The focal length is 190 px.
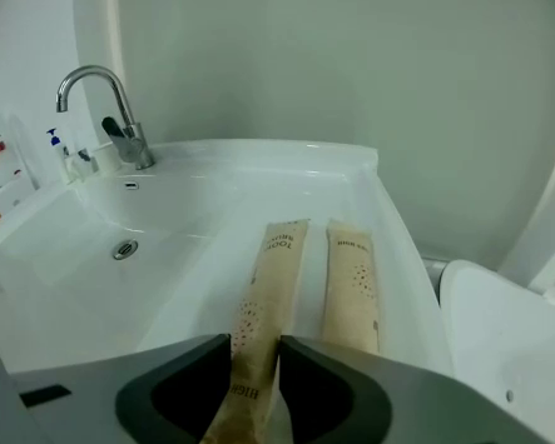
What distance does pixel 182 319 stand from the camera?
12.4 centimetres

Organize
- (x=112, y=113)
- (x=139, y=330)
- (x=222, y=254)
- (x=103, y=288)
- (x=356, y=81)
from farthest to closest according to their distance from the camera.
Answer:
(x=112, y=113), (x=356, y=81), (x=103, y=288), (x=139, y=330), (x=222, y=254)

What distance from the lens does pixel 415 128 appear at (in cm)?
44.4

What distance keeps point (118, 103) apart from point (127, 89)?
0.348 meters

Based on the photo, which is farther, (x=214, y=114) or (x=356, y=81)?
(x=214, y=114)

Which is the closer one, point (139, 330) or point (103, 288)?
point (139, 330)

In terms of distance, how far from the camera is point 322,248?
0.191 metres

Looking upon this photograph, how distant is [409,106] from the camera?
16.52 inches

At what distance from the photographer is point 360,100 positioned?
443mm

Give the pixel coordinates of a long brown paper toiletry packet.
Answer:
(267, 292)

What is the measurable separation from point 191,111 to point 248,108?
0.191m

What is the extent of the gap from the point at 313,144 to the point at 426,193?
44.0cm

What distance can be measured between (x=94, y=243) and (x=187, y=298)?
469mm

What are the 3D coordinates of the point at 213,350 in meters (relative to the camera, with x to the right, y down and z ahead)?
(-0.029, 0.060, 0.072)

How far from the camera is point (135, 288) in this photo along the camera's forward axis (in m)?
0.283

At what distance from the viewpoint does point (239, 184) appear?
35.2cm

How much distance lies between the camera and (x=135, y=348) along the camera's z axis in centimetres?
19.5

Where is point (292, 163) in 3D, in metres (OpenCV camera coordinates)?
(0.030, -0.115, 0.367)
